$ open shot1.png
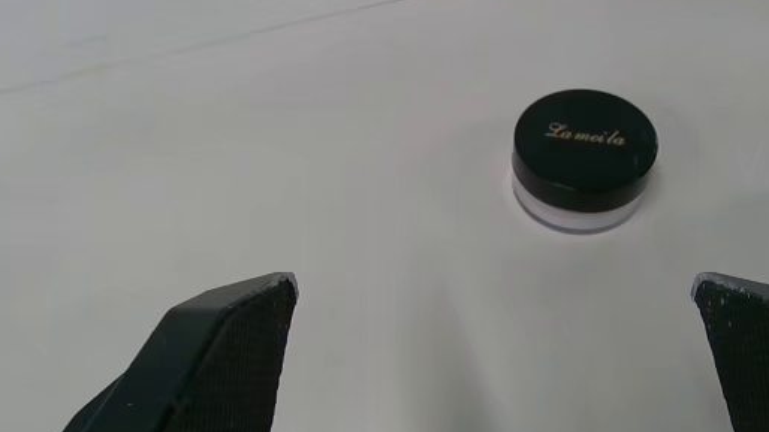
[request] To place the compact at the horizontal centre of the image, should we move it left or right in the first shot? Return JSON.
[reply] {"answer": "left"}
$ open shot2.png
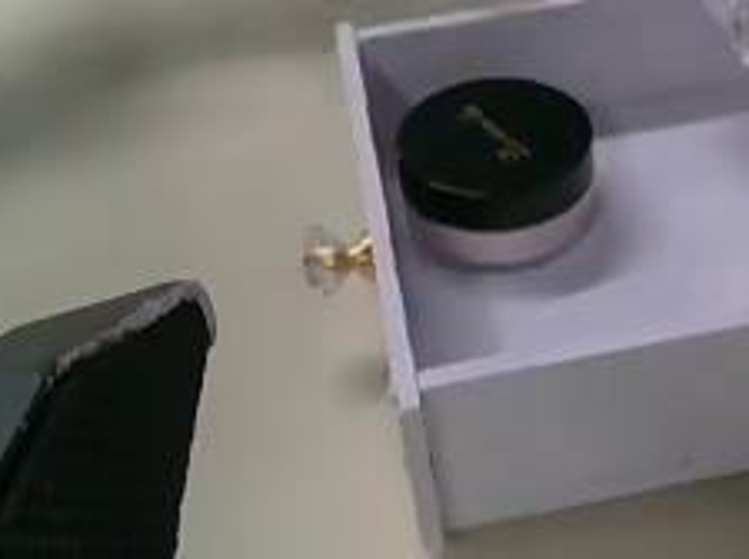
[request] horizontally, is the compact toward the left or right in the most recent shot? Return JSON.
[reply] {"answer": "right"}
